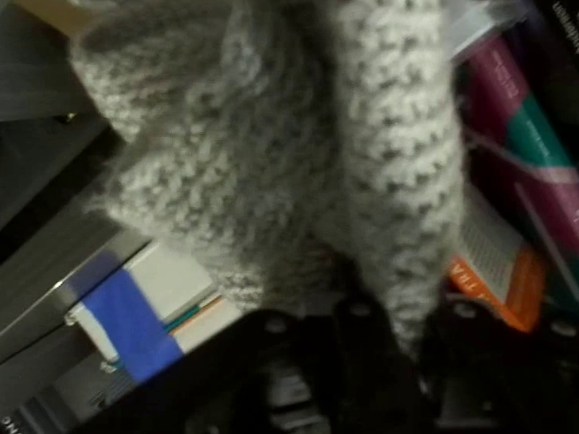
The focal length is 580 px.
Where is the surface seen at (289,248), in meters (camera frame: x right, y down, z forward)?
(0.000, 0.008, 0.142)

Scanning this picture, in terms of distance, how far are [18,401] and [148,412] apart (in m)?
0.457

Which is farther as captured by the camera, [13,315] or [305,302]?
[13,315]

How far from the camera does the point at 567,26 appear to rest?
0.326 meters

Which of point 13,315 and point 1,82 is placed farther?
point 1,82

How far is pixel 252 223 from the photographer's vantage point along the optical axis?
5.41 inches

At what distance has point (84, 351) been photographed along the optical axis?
55.9cm

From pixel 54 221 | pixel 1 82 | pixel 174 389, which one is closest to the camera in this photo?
pixel 174 389

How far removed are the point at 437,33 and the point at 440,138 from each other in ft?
0.065

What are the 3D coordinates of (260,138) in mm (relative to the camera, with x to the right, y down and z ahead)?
(-7, -17, 130)

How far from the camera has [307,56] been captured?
126mm

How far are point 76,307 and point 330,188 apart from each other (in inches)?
11.81

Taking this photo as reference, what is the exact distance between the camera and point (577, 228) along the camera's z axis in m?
0.355

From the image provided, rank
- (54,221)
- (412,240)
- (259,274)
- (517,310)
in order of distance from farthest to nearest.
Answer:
(517,310), (54,221), (259,274), (412,240)

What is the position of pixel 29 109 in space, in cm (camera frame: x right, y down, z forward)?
(-19.4, -8.1, 43.3)

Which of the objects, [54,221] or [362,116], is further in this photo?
[54,221]

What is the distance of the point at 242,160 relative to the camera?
13.2 cm

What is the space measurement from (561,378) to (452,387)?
1.06 inches

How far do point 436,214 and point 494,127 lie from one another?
283mm

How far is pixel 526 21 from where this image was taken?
34.0cm

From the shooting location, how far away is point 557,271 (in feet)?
1.287

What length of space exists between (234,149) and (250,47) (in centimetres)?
2.3

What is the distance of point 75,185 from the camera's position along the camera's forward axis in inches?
24.86
